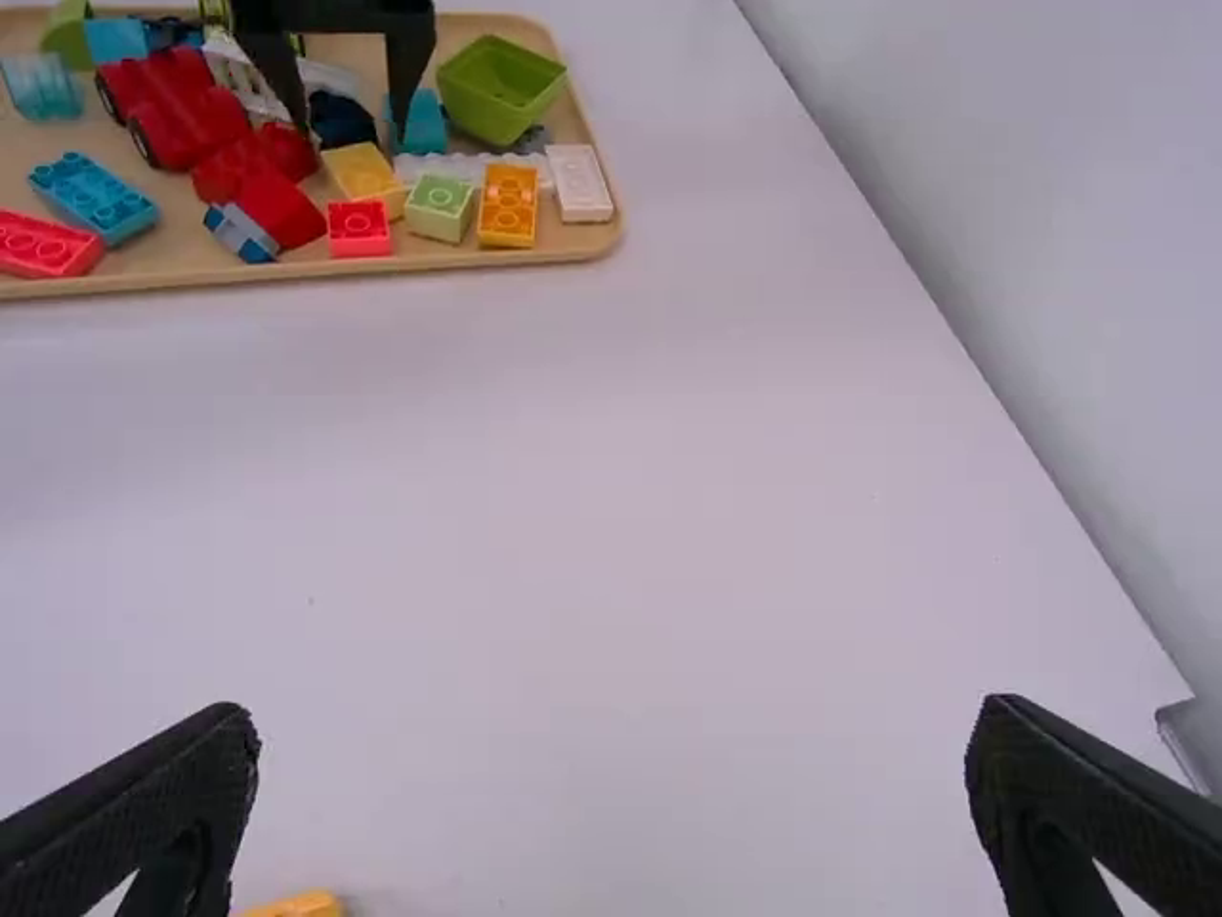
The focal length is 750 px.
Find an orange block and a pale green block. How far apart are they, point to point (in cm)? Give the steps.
Orange block: pixel (510, 186), depth ≈ 45.0 cm
Pale green block: pixel (440, 211), depth ≈ 42.8 cm
Offset across the image ≈ 4.4 cm
Depth offset = 45.0 - 42.8 = 2.2 cm
Straight-line distance = sqrt(offset across the image^2 + depth offset^2) = sqrt(4.4^2 + 2.2^2) = 4.9 cm
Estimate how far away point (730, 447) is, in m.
0.394
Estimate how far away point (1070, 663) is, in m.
0.355
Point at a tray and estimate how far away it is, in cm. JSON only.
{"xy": [176, 256], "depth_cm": 40.4}
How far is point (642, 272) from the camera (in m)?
0.459
